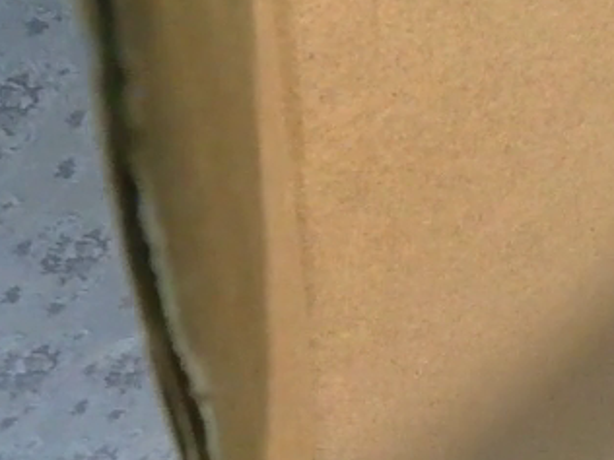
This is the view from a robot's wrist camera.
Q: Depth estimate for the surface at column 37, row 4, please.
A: approximately 414 mm
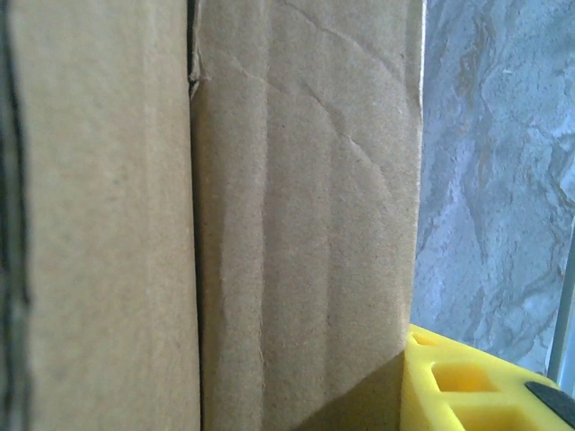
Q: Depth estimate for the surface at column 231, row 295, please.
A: approximately 65 mm
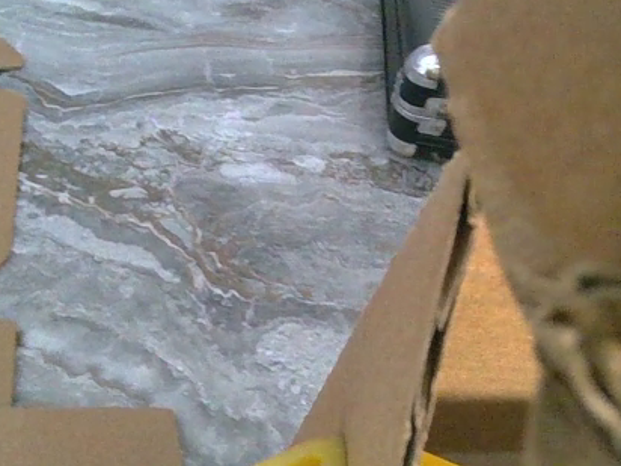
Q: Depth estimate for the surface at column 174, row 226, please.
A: approximately 276 mm
